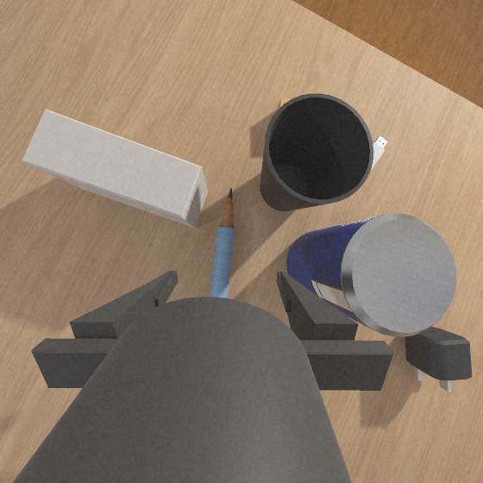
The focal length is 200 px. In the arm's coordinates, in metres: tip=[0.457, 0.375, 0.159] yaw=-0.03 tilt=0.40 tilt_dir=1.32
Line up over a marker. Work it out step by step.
Marker: at (223, 252)
Spot straight below the gripper: (226, 268)
Offset right in the image ≈ -0.002 m
Offset up in the image ≈ 0.016 m
Image right, in the arm's axes = (cos(yaw), sin(yaw)) = (cos(-0.03), sin(-0.03)) = (1.000, -0.030)
Image up, in the arm's axes = (-sin(yaw), cos(yaw)) = (0.030, 1.000)
Move = offset right × image right + offset up × image up = -0.002 × (1.000, -0.030) + 0.016 × (0.030, 1.000) = (-0.002, 0.016) m
Goal = tip + move = (0.457, 0.375) + (-0.002, 0.016) = (0.455, 0.391) m
Length of the move = √((-0.002)² + 0.016²) = 0.016 m
Already lined up (within 0.02 m)? 0.016 < 0.02, so yes
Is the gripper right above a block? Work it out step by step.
Block: at (117, 168)
Spot straight below the gripper: (226, 268)
Offset right in the image ≈ -0.081 m
Offset up in the image ≈ 0.078 m
Image right, in the arm's axes = (cos(yaw), sin(yaw)) = (cos(-0.03), sin(-0.03)) = (1.000, -0.030)
Image up, in the arm's axes = (-sin(yaw), cos(yaw)) = (0.030, 1.000)
Move = offset right × image right + offset up × image up = -0.081 × (1.000, -0.030) + 0.078 × (0.030, 1.000) = (-0.079, 0.080) m
Goal = tip + move = (0.457, 0.375) + (-0.079, 0.080) = (0.378, 0.455) m
Length of the move = √((-0.079)² + 0.080²) = 0.112 m
Lined up (within 0.02 m)? 0.112 ≥ 0.02, so no
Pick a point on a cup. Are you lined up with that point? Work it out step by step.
Cup: at (314, 153)
Spot straight below the gripper: (226, 268)
Offset right in the image ≈ 0.086 m
Offset up in the image ≈ 0.113 m
Image right, in the arm's axes = (cos(yaw), sin(yaw)) = (cos(-0.03), sin(-0.03)) = (1.000, -0.030)
Image up, in the arm's axes = (-sin(yaw), cos(yaw)) = (0.030, 1.000)
Move = offset right × image right + offset up × image up = 0.086 × (1.000, -0.030) + 0.113 × (0.030, 1.000) = (0.089, 0.110) m
Goal = tip + move = (0.457, 0.375) + (0.089, 0.110) = (0.546, 0.485) m
Length of the move = √(0.089² + 0.110²) = 0.141 m
Lined up (within 0.02 m)? 0.141 ≥ 0.02, so no
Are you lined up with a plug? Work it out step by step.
Plug: at (439, 356)
Spot straight below the gripper: (226, 268)
Offset right in the image ≈ 0.206 m
Offset up in the image ≈ -0.085 m
Image right, in the arm's axes = (cos(yaw), sin(yaw)) = (cos(-0.03), sin(-0.03)) = (1.000, -0.030)
Image up, in the arm's axes = (-sin(yaw), cos(yaw)) = (0.030, 1.000)
Move = offset right × image right + offset up × image up = 0.206 × (1.000, -0.030) + (-0.085) × (0.030, 1.000) = (0.203, -0.091) m
Goal = tip + move = (0.457, 0.375) + (0.203, -0.091) = (0.660, 0.284) m
Length of the move = √(0.203² + (-0.091)²) = 0.222 m
Lined up (within 0.02 m)? 0.222 ≥ 0.02, so no
